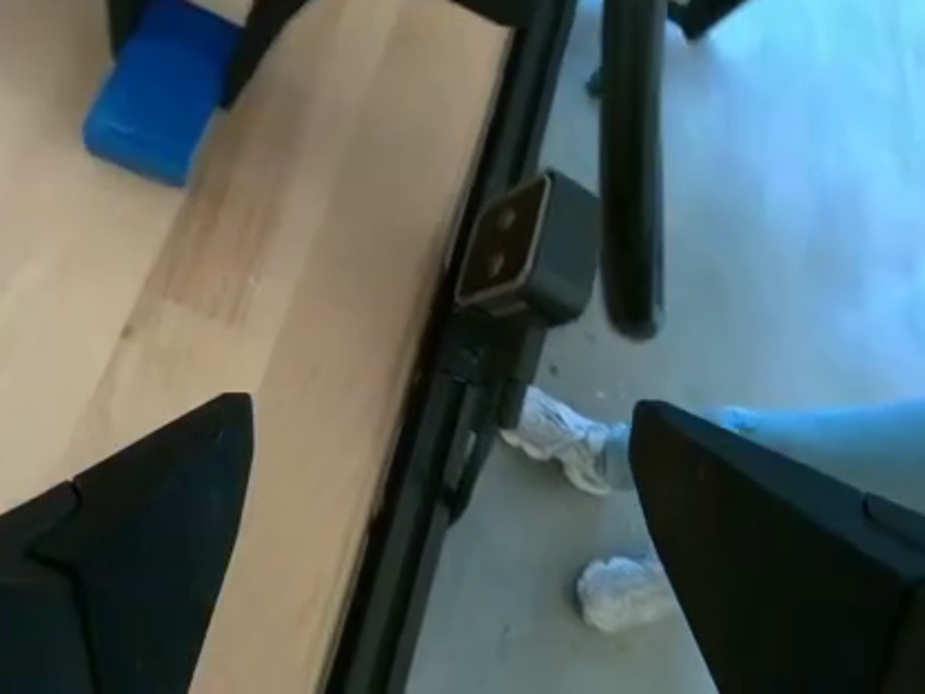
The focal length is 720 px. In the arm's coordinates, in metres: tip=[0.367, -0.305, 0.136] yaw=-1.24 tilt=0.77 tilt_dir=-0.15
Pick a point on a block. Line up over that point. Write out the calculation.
Block: at (163, 87)
Where the gripper would land: (233, 486)
Gap right in the image ≈ -0.035 m
Gap up in the image ≈ 0.127 m
Image right, in the arm's axes = (cos(yaw), sin(yaw)) = (cos(-1.24), sin(-1.24)) = (0.325, -0.946)
Image up, in the arm's axes = (-sin(yaw), cos(yaw)) = (0.946, 0.325)
Move = gap right × image right + gap up × image up = -0.035 × (0.325, -0.946) + 0.127 × (0.946, 0.325) = (0.109, 0.074) m
Target = tip + move = (0.367, -0.305) + (0.109, 0.074) = (0.476, -0.231) m
Distance to move = √(0.109² + 0.074²) = 0.132 m
Lined up before the move (within 0.02 m)? 0.132 ≥ 0.02, so no
